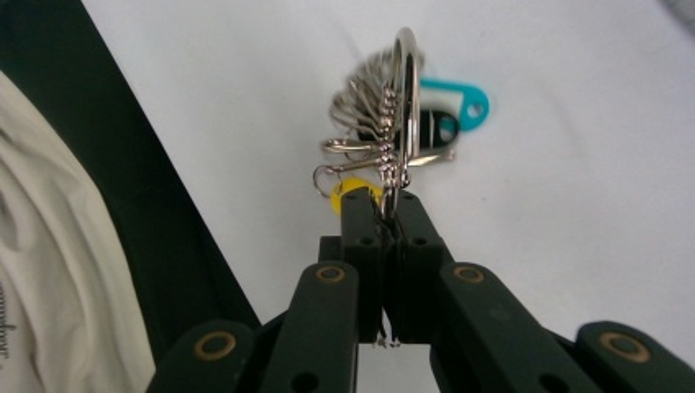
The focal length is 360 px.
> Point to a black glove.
Not in the image
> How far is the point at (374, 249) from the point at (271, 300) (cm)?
14.3
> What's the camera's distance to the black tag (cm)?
16.9
